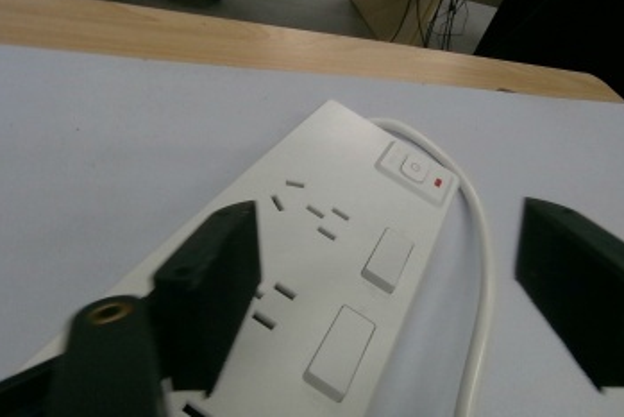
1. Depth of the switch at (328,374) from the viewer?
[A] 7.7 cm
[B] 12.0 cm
B
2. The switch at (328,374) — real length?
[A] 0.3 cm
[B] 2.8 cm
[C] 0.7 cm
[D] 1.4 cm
B
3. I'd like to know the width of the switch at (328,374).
1.3 cm
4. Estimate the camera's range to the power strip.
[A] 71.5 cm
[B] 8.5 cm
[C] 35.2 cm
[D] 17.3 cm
D
